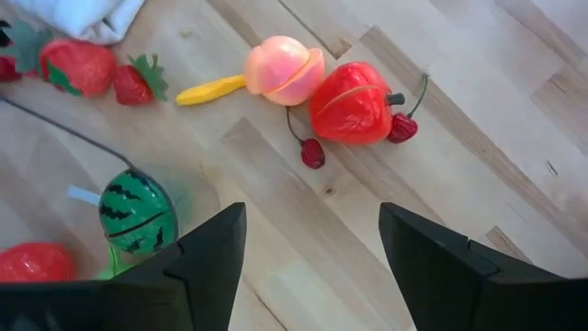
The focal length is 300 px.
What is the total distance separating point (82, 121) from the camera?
0.261 m

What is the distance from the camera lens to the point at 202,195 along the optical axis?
253 millimetres

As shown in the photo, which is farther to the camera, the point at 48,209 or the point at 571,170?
the point at 48,209

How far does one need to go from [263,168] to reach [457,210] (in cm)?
16.1

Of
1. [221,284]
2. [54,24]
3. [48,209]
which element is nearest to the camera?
[221,284]

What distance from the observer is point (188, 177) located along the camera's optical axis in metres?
0.254

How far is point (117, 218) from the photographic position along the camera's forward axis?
19.2 cm

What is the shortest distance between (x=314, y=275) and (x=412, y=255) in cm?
17.4

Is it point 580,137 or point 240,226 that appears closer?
point 240,226

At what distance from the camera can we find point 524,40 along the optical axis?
0.783 ft

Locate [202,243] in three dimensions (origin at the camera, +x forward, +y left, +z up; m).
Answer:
(0.073, 0.022, -0.019)

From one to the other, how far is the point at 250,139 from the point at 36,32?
7.59 inches

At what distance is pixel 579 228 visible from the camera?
233mm

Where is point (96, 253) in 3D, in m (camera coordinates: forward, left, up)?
(0.257, 0.170, -0.078)

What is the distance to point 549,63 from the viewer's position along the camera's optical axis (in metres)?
0.237

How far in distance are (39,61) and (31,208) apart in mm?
129

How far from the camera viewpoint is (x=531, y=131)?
0.237m

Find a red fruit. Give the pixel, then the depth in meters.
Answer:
(354, 101), 0.197 meters
